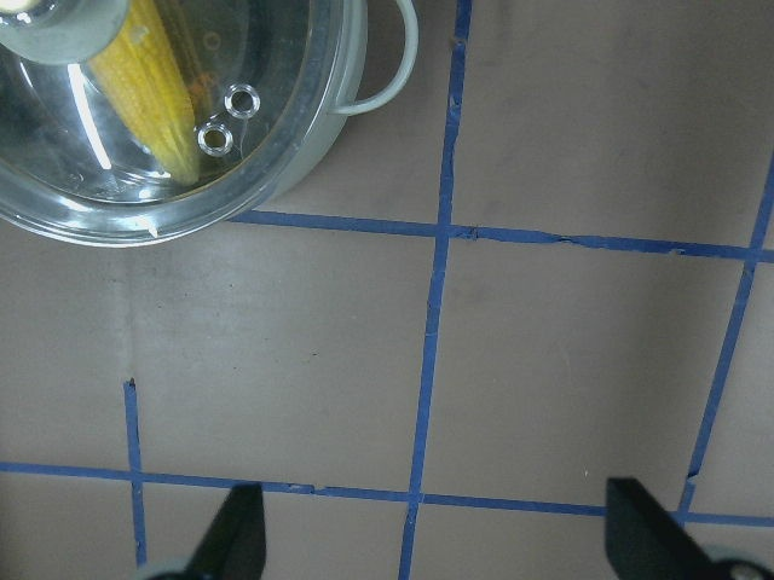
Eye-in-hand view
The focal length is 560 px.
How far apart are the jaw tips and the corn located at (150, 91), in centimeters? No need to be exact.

~27 cm

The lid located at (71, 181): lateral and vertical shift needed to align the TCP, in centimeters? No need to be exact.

19 cm left, then 10 cm up

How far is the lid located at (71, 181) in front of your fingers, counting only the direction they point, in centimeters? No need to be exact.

~16 cm

